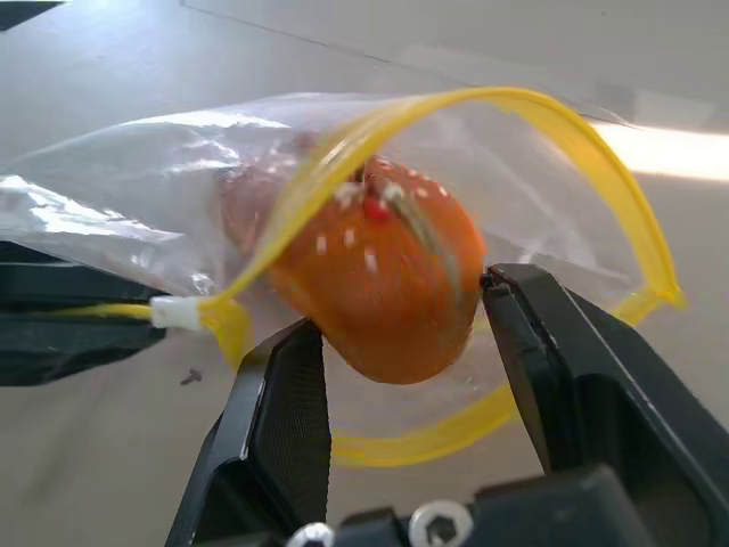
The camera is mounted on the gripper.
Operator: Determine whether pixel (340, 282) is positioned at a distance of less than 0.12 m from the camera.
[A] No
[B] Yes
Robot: [B]
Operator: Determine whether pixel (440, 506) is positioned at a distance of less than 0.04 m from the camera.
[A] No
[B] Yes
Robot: [A]
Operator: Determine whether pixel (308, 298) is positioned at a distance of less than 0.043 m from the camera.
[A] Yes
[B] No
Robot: [B]
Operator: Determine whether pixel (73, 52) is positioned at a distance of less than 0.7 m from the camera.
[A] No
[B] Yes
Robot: [B]
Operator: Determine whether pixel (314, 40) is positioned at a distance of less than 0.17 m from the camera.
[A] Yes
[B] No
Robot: [B]
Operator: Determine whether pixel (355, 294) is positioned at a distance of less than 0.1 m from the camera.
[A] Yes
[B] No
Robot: [A]
